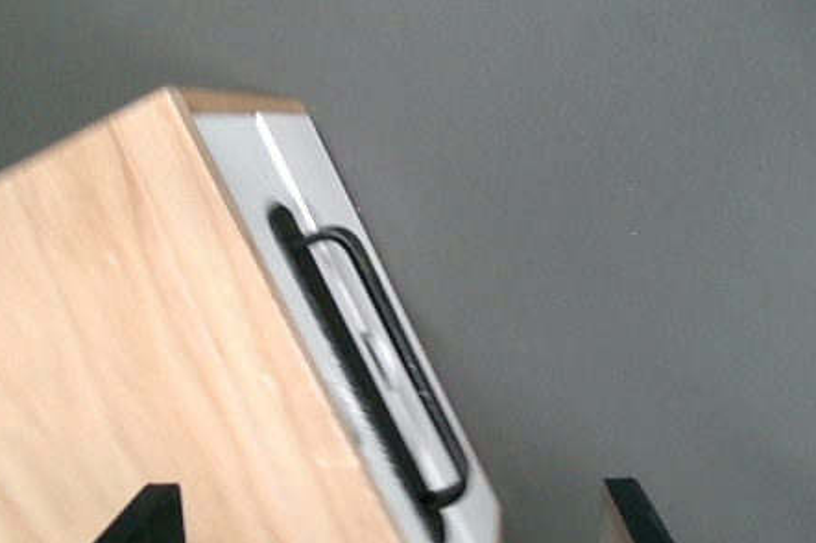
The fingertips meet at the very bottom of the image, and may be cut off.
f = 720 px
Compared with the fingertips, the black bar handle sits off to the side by 5 millimetres to the right.
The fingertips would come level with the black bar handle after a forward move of 219 millimetres.
